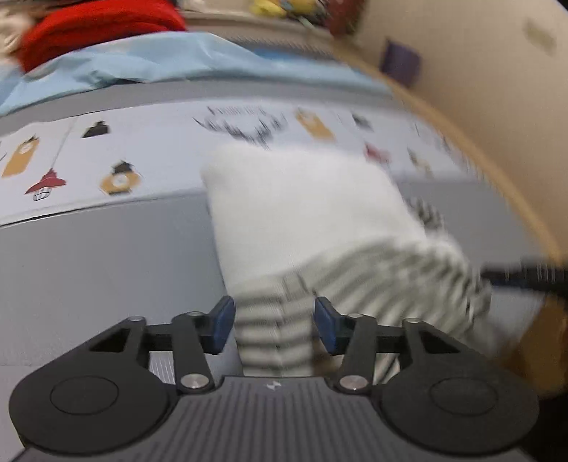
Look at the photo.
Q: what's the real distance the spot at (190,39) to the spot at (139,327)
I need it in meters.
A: Around 0.801 meters.
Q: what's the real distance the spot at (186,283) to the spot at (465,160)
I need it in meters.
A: Around 0.831 meters.
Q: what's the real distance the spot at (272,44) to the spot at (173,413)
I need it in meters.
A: Around 1.415 meters.
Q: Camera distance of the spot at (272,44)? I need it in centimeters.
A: Estimated at 109.5 centimeters.
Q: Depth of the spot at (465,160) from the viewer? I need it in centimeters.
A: Roughly 68.2 centimeters.
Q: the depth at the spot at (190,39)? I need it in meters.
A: 0.594 meters or so.
